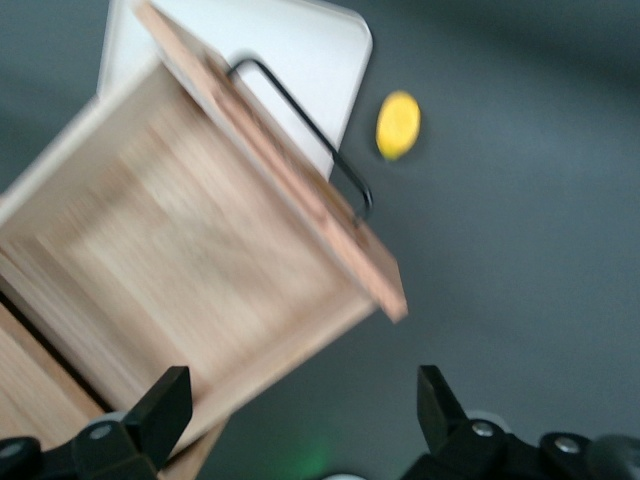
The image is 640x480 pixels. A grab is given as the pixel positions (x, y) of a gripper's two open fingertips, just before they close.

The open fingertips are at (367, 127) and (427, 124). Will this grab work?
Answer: Yes

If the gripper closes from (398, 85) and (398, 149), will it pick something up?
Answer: No

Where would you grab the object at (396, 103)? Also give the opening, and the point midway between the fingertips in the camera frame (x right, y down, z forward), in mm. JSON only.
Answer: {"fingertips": [[371, 121], [422, 131]], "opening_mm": 73, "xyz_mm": [102, -162, 546]}

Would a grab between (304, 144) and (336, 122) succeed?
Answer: Yes

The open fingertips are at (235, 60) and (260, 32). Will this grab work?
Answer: No

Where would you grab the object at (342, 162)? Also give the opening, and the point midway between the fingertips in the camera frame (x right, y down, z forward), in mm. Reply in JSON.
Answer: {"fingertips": [[311, 142], [330, 125]], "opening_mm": 30, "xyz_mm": [-5, -129, 467]}

